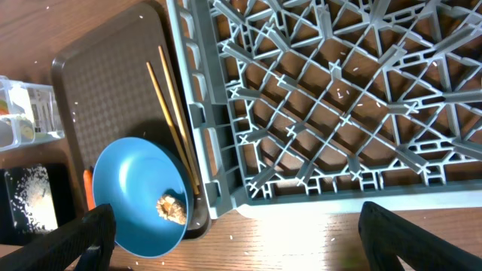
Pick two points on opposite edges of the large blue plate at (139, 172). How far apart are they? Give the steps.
Real size ≈ 20.0 cm
Opposite edges: (115, 140), (173, 248)
Apparent size = √((173 - 115)² + (248 - 140)²) = 123 px
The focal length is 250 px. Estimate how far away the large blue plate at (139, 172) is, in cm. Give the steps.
Distance = focal length · real size / apparent size = 250 · 20.0 / 123 = 40.7 cm
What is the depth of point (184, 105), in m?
0.40
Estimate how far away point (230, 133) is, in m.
0.36
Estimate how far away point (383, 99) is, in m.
0.29
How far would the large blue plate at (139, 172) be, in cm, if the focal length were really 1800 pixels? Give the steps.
Distance = focal length · real size / apparent size = 1800 · 20.0 / 123 = 292.7 cm
